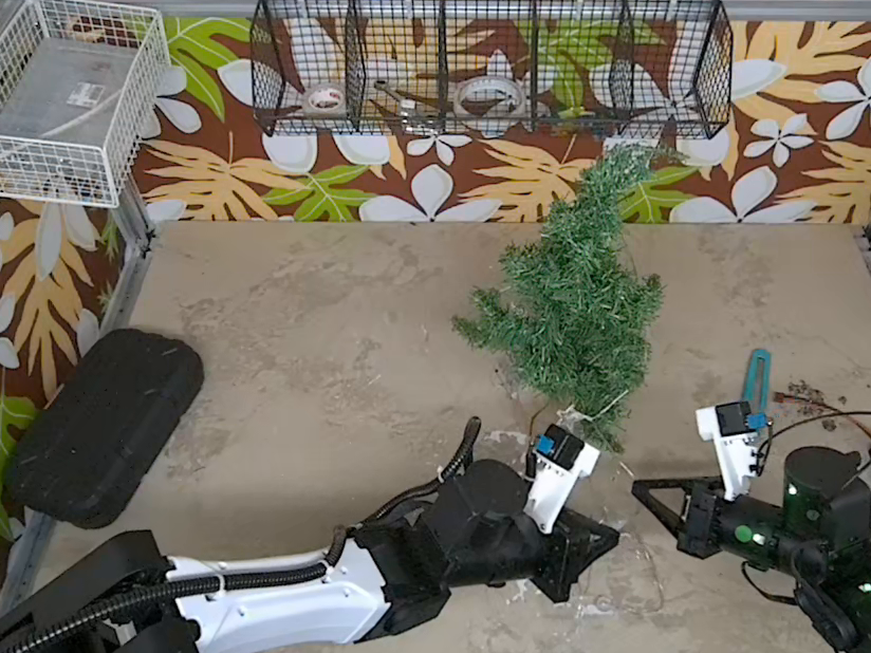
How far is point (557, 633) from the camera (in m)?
0.85
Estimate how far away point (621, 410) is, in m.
0.82
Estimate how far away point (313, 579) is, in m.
0.55
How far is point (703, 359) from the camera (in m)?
1.08
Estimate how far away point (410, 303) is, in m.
1.15
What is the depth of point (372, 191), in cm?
122.8
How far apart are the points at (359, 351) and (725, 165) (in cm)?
62.1
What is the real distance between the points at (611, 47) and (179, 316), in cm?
71.0
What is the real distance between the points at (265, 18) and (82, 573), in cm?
70.2
